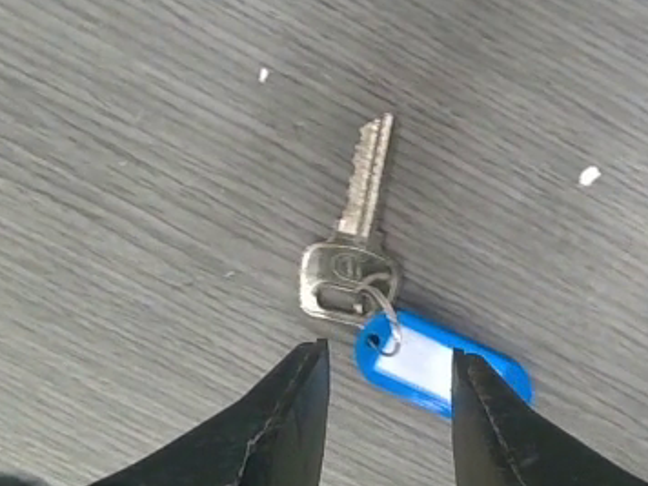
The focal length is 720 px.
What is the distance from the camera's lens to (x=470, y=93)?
165 millimetres

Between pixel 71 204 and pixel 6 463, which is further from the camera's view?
pixel 6 463

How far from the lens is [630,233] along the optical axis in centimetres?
16.8

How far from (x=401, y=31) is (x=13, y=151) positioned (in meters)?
0.099

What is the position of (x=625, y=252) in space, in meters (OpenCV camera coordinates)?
(0.074, 0.002, 0.169)

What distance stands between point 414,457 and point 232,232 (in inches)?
3.07

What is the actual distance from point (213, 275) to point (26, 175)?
0.052 metres

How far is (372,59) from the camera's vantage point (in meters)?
0.166

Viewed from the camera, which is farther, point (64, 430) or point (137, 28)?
point (64, 430)

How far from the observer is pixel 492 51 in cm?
16.2

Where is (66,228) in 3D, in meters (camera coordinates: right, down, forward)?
(-0.064, -0.003, 0.187)

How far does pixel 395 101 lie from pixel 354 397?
0.078 m

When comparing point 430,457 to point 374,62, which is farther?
point 430,457

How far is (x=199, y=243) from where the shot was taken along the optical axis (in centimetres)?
18.3

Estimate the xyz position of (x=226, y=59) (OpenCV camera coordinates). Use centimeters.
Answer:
(-2.2, -4.3, 17.1)

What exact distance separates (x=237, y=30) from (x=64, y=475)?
132 millimetres

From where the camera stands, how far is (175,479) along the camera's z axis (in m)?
0.079

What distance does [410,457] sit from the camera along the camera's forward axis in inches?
7.52

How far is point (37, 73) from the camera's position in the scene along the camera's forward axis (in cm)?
17.8

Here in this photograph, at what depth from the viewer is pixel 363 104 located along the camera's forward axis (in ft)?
0.555

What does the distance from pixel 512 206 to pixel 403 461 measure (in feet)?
0.249
